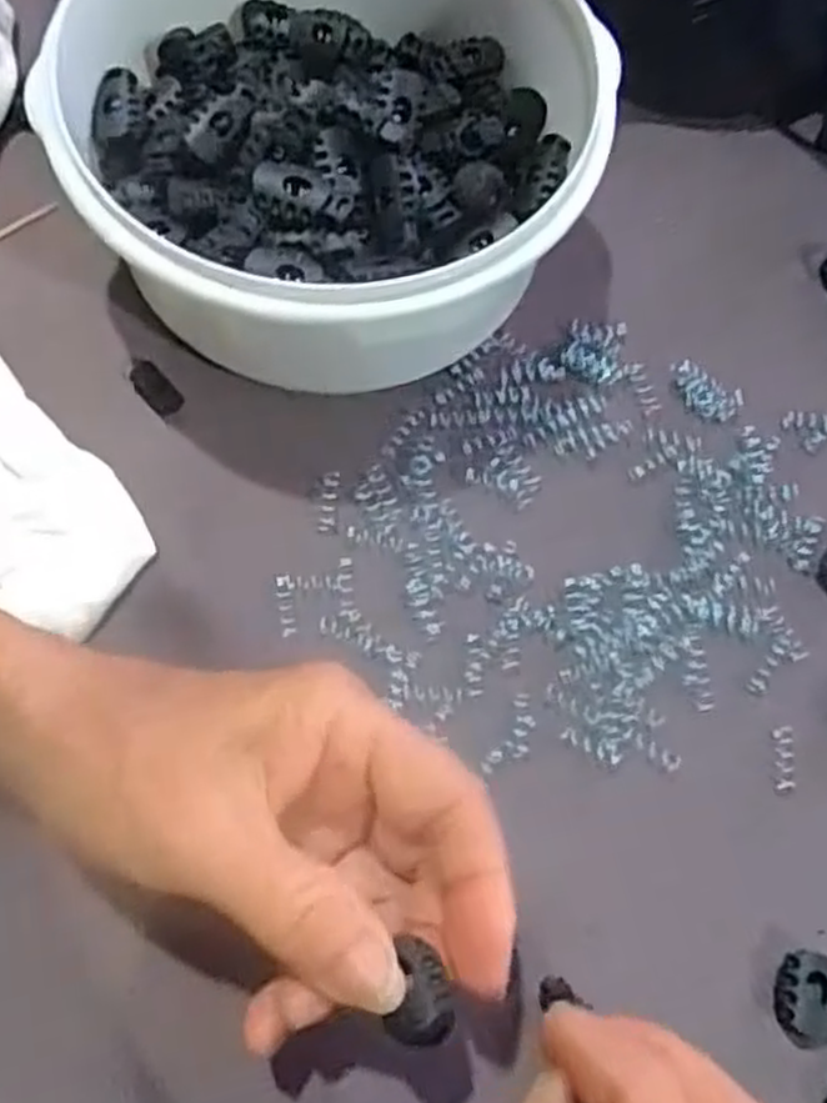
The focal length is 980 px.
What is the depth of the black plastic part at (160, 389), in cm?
32.4
